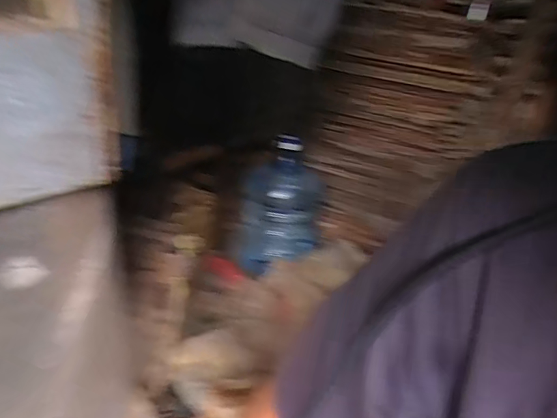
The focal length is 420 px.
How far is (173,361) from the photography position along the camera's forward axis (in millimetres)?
827

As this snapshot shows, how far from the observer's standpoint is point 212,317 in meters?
1.163

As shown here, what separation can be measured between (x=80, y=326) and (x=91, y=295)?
0.051 m

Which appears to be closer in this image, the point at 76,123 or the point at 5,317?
the point at 76,123

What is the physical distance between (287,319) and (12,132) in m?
0.901

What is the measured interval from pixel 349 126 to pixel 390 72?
23.5 cm

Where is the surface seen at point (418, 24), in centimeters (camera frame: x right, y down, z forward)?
(40.7, -53.5, 122.7)

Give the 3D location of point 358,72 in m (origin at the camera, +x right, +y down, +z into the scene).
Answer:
(0.266, -0.458, 1.417)

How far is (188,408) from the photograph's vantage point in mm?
799

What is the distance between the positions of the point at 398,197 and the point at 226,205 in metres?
0.600

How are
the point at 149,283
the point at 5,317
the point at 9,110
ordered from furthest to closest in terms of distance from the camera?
the point at 149,283 > the point at 5,317 > the point at 9,110

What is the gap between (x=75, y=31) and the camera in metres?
0.447

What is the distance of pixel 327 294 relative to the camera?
3.940ft

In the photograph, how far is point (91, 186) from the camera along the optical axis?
1.756 feet

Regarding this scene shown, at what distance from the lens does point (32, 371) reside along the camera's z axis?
59.1 centimetres

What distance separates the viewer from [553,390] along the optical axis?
0.535ft

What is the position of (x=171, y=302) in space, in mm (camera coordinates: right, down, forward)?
(-205, 179, 812)

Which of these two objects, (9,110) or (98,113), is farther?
(98,113)

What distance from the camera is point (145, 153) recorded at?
1346mm

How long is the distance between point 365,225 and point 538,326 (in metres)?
1.362

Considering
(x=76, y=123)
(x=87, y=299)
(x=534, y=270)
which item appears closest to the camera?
(x=534, y=270)

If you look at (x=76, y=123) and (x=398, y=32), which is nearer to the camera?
(x=76, y=123)

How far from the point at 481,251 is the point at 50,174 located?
0.474 meters
